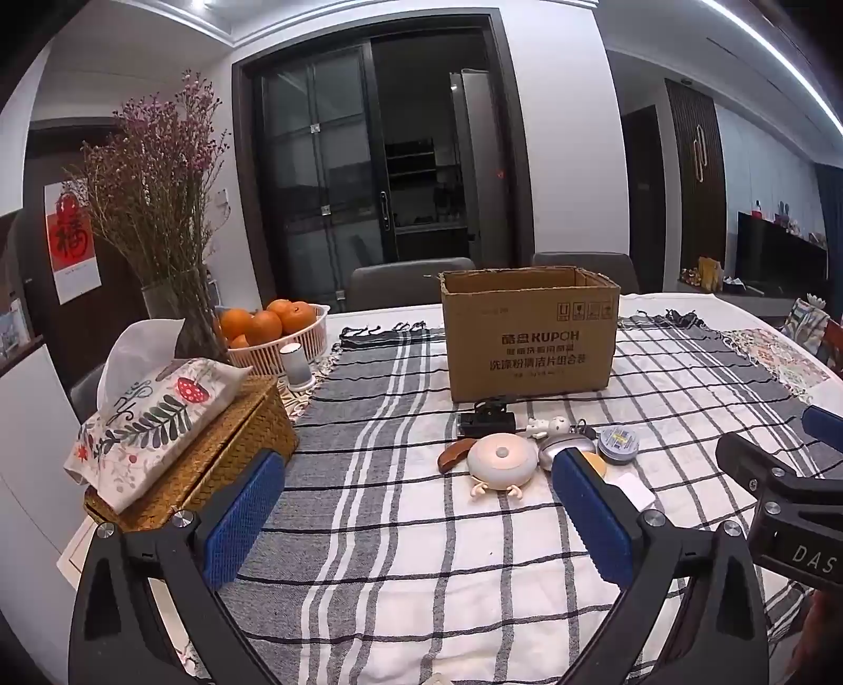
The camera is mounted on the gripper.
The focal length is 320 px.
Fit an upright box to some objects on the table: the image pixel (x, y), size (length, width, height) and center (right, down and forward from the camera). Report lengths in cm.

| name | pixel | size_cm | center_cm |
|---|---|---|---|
| white toy figurine | [507, 462] | [6.8, 4.9, 3.3] | [8.0, 12.2, 29.0] |

